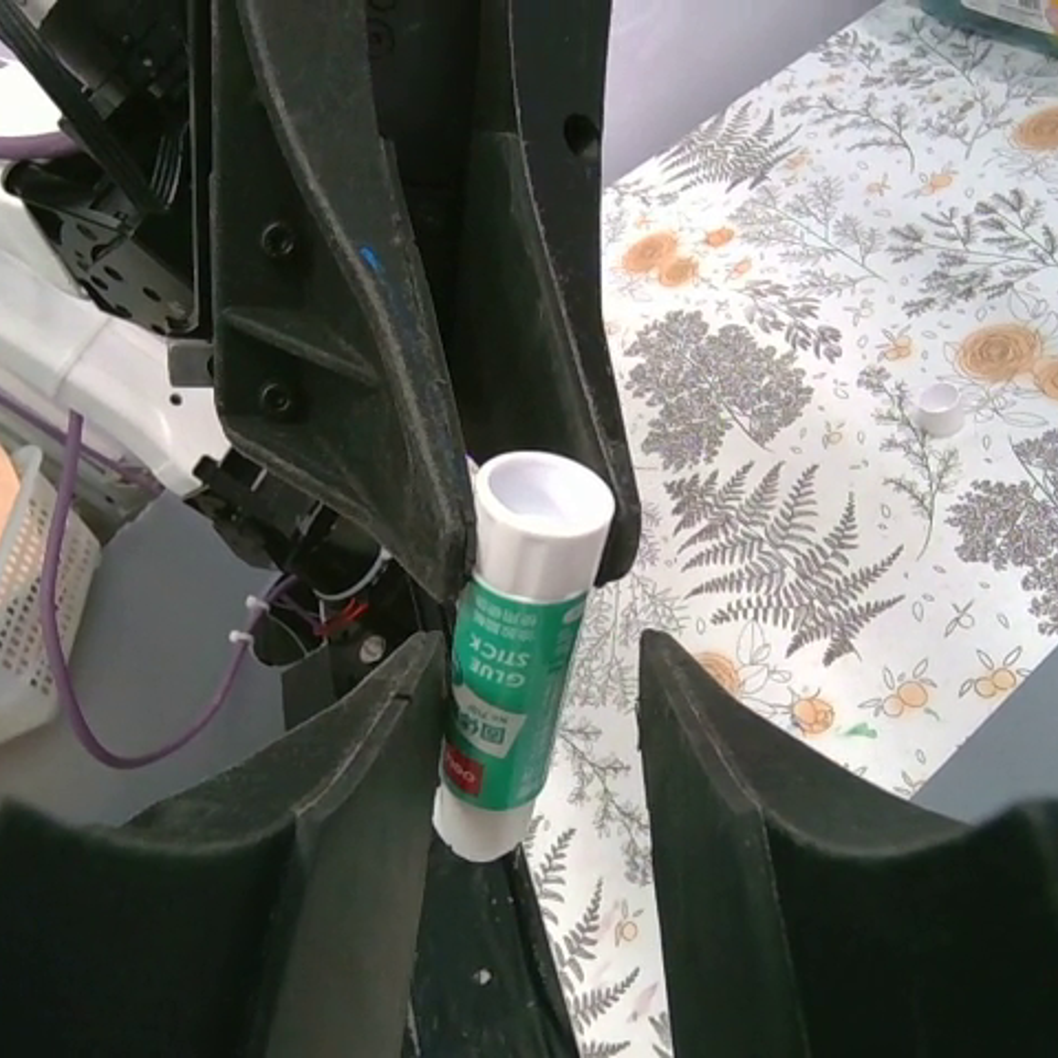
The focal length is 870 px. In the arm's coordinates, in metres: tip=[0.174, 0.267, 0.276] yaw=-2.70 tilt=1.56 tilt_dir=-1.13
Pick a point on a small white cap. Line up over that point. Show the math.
Small white cap: pixel (483, 836)
Going straight down, the gripper lands at: (541, 650)
Offset right in the picture ≈ -0.020 m
Offset up in the picture ≈ -0.024 m
Picture right, in the arm's axes = (cos(yaw), sin(yaw)) = (cos(-2.70), sin(-2.70)) = (-0.904, -0.427)
Picture up, in the arm's axes = (-sin(yaw), cos(yaw)) = (0.427, -0.904)
Move = offset right × picture right + offset up × picture up = -0.020 × (-0.904, -0.427) + (-0.024) × (0.427, -0.904) = (0.008, 0.030) m
Goal = tip + move = (0.174, 0.267) + (0.008, 0.030) = (0.182, 0.297) m
Length of the move = √(0.008² + 0.030²) = 0.031 m
Lined up before moving (within 0.02 m)? 0.031 ≥ 0.02, so no
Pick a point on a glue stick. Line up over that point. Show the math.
Glue stick: pixel (545, 508)
Going straight down, the gripper lands at: (541, 650)
Offset right in the picture ≈ 0.019 m
Offset up in the picture ≈ -0.001 m
Picture right, in the arm's axes = (cos(yaw), sin(yaw)) = (cos(-2.70), sin(-2.70)) = (-0.904, -0.427)
Picture up, in the arm's axes = (-sin(yaw), cos(yaw)) = (0.427, -0.904)
Move = offset right × picture right + offset up × picture up = 0.019 × (-0.904, -0.427) + (-0.001) × (0.427, -0.904) = (-0.018, -0.007) m
Goal = tip + move = (0.174, 0.267) + (-0.018, -0.007) = (0.156, 0.260) m
Length of the move = √((-0.018)² + (-0.007)²) = 0.019 m
Lined up before moving (within 0.02 m)? 0.019 < 0.02, so yes
